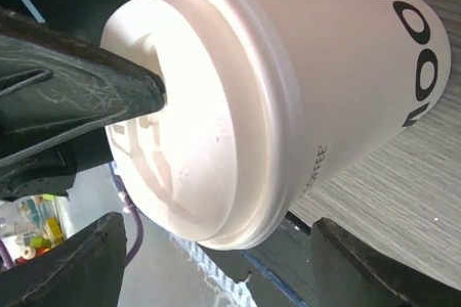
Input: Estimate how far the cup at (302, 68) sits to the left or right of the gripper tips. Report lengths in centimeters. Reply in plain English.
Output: The lateral offset of the cup at (302, 68) from the gripper fingertips is 2.4 cm to the right.
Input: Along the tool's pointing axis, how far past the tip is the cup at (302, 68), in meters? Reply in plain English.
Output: Along where the gripper points, the separation between its tips and the cup at (302, 68) is 0.016 m.
